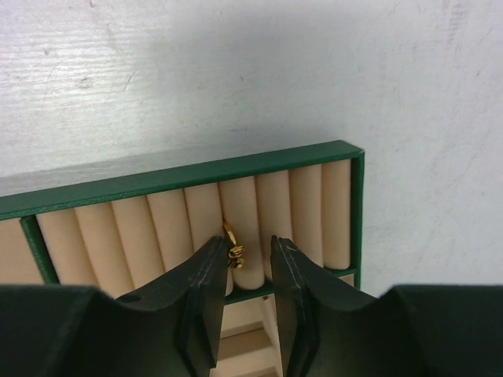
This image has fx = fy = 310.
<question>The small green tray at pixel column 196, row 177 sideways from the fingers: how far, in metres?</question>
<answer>0.020 metres to the left</answer>
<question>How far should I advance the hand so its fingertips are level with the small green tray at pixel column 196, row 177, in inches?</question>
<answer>Approximately 0.3 inches</answer>
